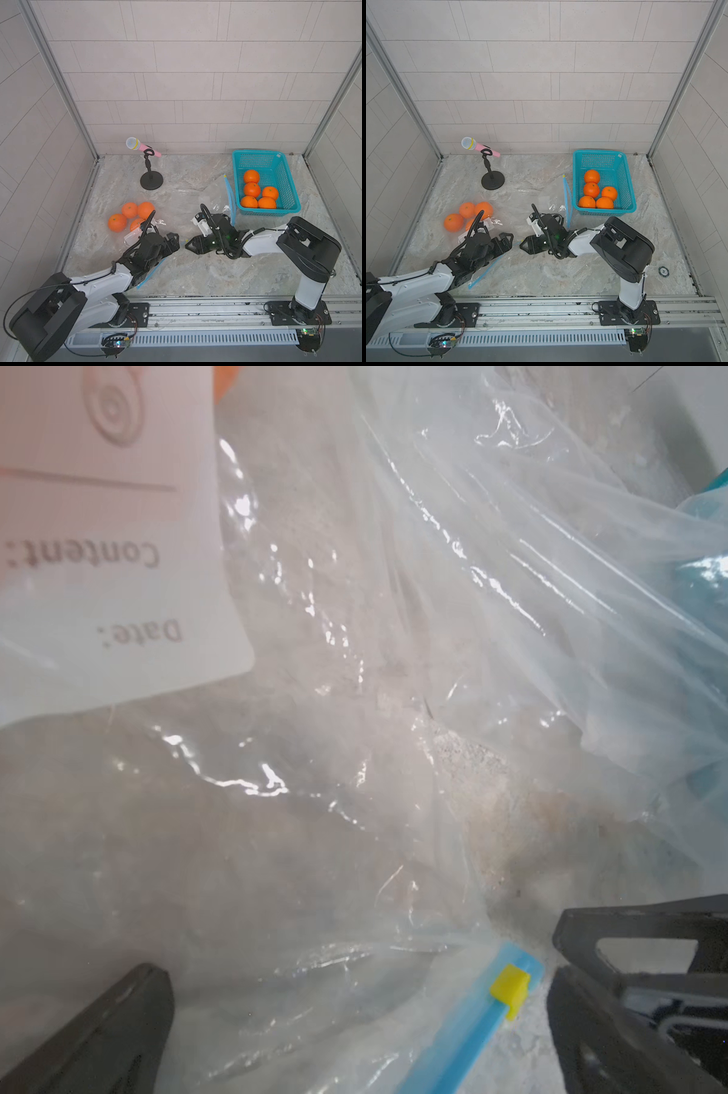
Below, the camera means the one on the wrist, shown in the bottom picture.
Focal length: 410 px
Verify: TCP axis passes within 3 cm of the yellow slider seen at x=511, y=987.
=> no
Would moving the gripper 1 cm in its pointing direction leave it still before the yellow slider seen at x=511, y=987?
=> yes
